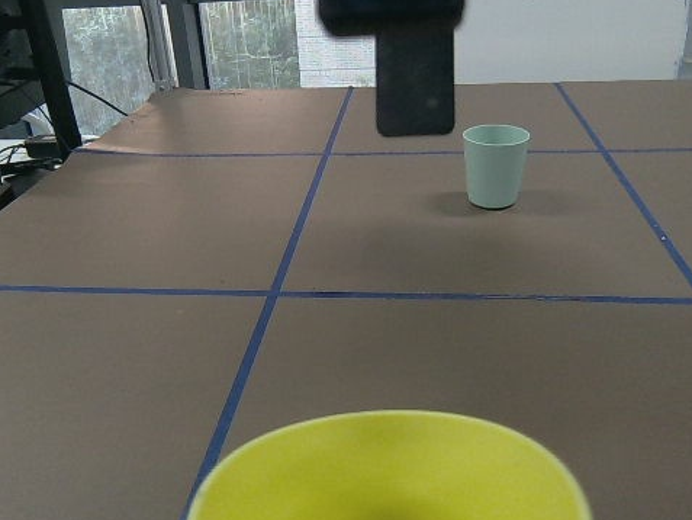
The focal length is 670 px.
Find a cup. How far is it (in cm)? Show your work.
Position in the image: (496, 147)
Edge pixels: (496, 125), (496, 208)
Size in pixels = 208 - 125 = 83 px
Real size ≈ 10.3 cm
Distance = focal length × real size / size in pixels = 670 × 10.3 / 83 = 83.1 cm
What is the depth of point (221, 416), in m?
0.50
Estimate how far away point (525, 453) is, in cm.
16.3
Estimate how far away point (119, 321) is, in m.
0.62
